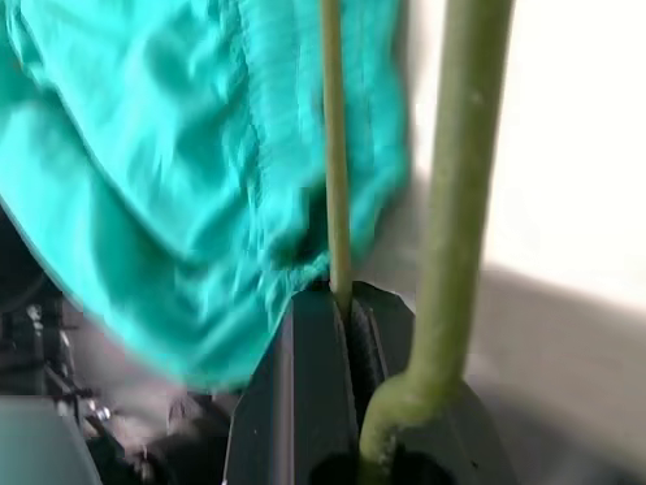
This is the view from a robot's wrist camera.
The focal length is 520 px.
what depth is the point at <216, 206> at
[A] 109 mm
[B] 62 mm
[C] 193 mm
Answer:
A
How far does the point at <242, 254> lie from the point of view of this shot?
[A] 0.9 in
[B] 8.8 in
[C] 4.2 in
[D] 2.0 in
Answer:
C
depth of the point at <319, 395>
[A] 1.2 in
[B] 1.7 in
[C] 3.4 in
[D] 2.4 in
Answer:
D
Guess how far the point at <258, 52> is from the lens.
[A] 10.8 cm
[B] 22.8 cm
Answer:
A
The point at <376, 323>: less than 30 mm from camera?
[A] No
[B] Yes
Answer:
A
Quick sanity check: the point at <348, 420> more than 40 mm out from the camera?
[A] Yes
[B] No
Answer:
A
